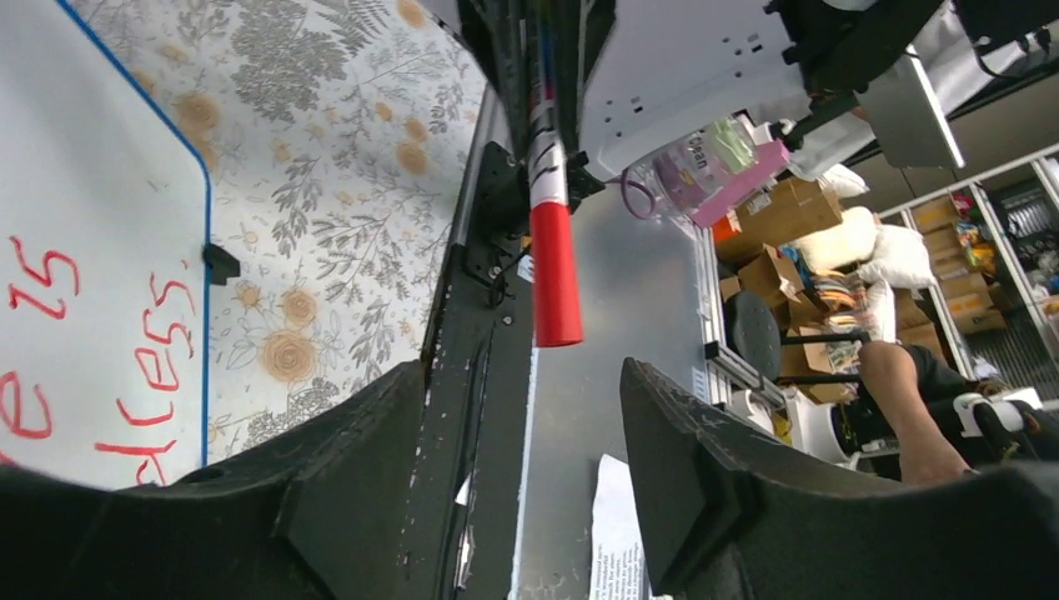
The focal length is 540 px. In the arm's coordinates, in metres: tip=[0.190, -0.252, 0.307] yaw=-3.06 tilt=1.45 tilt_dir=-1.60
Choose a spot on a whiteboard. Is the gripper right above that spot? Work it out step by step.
Whiteboard: pixel (104, 181)
Where the gripper would land: (524, 373)
Gap right in the picture: about -0.114 m
Gap up in the picture: about 0.127 m
Picture right, in the arm's axes = (cos(yaw), sin(yaw)) = (cos(-3.06), sin(-3.06)) = (-0.997, -0.082)
Picture up, in the arm's axes = (-sin(yaw), cos(yaw)) = (0.082, -0.997)
Move = gap right * picture right + gap up * picture up = -0.114 * (-0.997, -0.082) + 0.127 * (0.082, -0.997) = (0.124, -0.117) m
Target = tip + move = (0.190, -0.252) + (0.124, -0.117) = (0.314, -0.369) m
Length of the move = sqrt(0.124^2 + (-0.117)^2) = 0.170 m
Lined up (within 0.02 m)? 0.170 >= 0.02, so no
